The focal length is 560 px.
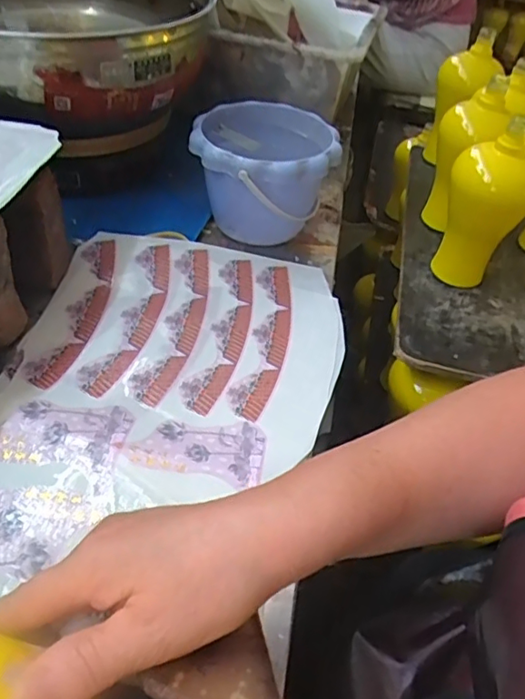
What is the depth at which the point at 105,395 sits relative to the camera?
0.459m

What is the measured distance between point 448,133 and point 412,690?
2.181 ft

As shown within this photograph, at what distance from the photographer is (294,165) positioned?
537mm

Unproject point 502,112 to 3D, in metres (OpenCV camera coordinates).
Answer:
(0.304, -0.300, 0.709)

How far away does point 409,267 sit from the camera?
0.751 metres

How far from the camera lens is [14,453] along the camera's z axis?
39.8 cm

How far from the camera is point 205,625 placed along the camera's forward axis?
0.221m

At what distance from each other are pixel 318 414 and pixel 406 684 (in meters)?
0.201

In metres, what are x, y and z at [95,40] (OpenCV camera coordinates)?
(-0.159, -0.294, 0.533)

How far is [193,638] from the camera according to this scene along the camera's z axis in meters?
0.219

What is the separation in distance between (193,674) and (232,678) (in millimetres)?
16

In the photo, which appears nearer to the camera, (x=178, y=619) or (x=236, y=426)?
(x=178, y=619)

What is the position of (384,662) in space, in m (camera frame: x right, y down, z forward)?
(0.075, 0.192, 0.344)

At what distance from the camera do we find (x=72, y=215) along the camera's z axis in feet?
2.062

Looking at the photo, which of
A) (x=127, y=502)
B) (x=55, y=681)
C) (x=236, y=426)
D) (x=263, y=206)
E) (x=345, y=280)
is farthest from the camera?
(x=345, y=280)

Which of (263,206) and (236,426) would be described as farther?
(263,206)

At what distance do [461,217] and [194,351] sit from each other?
38.2 centimetres

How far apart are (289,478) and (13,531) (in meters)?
0.213

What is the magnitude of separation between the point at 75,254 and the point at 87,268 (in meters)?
0.025

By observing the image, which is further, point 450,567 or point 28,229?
point 28,229

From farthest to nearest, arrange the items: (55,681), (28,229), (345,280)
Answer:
1. (345,280)
2. (28,229)
3. (55,681)

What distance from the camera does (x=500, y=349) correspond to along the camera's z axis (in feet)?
2.188

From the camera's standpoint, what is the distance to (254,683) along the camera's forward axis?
0.225 m
